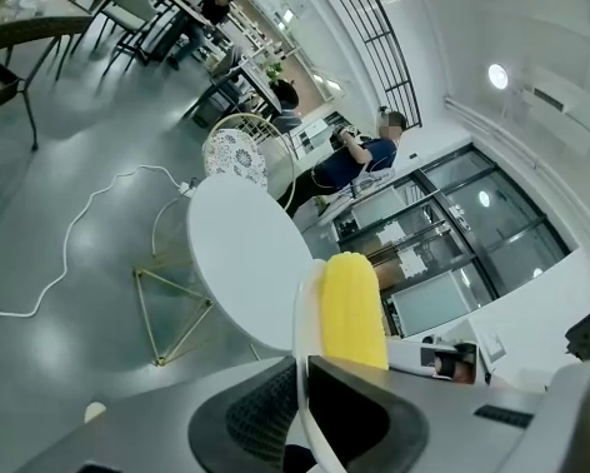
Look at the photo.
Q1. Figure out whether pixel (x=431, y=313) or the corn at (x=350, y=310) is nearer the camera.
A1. the corn at (x=350, y=310)

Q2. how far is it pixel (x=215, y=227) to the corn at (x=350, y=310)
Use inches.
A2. 12.3 inches

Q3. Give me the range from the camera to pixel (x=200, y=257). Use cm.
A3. 29.0 centimeters

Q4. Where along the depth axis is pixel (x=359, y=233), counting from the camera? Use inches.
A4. 175.4 inches

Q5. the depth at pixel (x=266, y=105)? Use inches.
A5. 73.7 inches

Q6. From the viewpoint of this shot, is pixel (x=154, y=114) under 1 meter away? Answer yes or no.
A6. no

